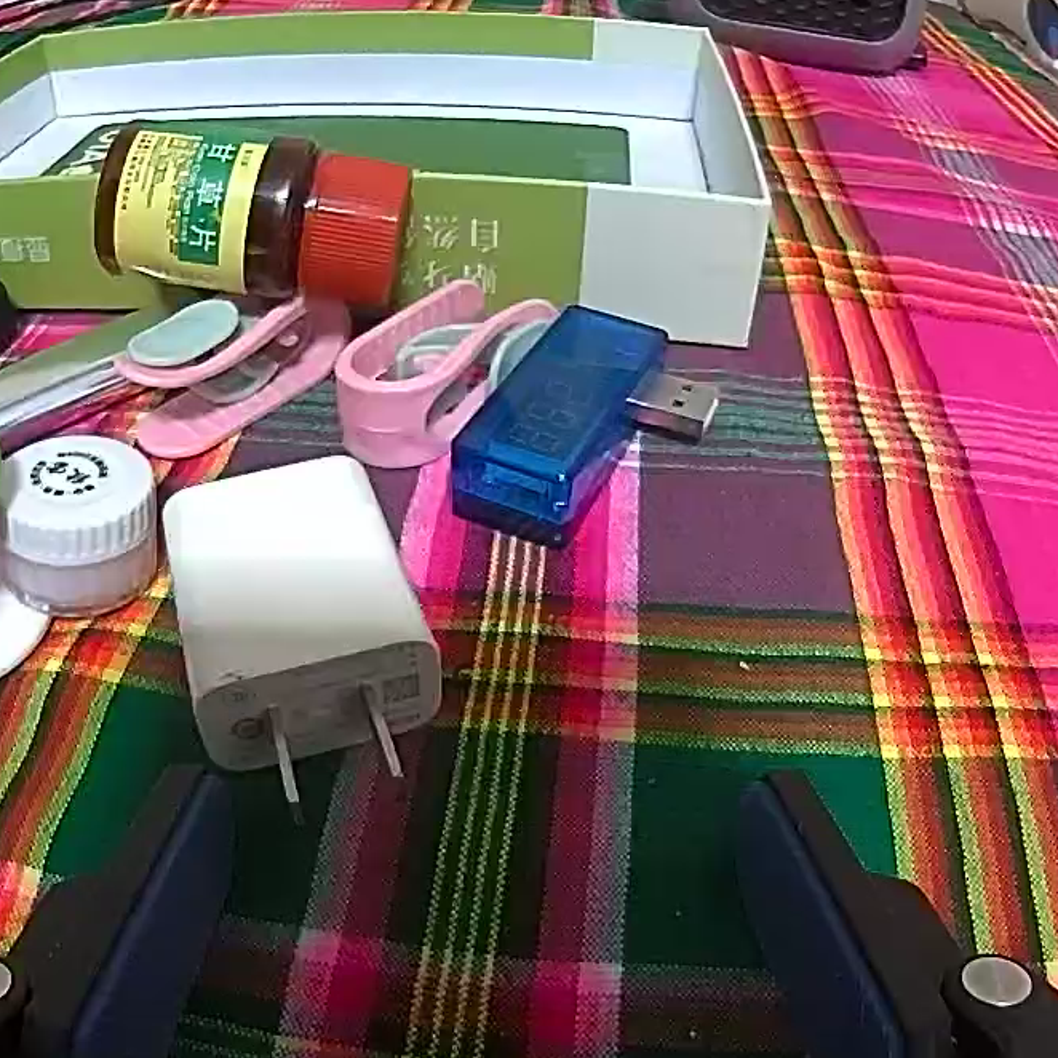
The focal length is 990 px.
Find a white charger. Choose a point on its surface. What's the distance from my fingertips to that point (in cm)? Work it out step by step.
Where the fingertips would meet: at (485, 809), depth ~ 12.9 cm
White charger: at (310, 646), depth ~ 12.1 cm
Ahead = object depth - fingertip depth = 12.1 - 12.9 = -0.8 cm
Right of the fingertips ~ -2.2 cm
Down from the fingertips ~ -2.3 cm
Total distance = sqrt(ahead**2 + right**2 + down**2) = sqrt((-0.8)**2 + (-2.2)**2 + (-2.3)**2) = 3.3 cm
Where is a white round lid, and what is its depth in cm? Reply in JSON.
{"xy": [80, 494], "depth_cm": 14.5}
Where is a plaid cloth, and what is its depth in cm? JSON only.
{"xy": [1047, 537], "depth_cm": 16.4}
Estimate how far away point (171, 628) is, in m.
0.148
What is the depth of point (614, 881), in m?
0.118
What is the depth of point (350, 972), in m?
0.109
